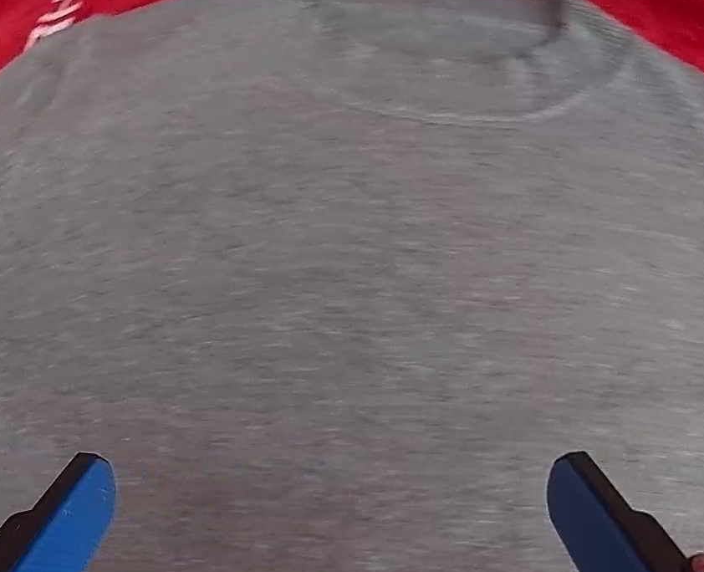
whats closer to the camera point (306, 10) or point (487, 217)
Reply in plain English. Of point (306, 10) and point (487, 217), the one in front from the camera's view is point (487, 217).
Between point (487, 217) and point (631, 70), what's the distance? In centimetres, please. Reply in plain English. Measured point to point, point (487, 217) and point (631, 70) are 11.4 cm apart.
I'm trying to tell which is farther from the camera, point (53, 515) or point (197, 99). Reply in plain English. As for point (53, 515) and point (197, 99), the farther away is point (197, 99).
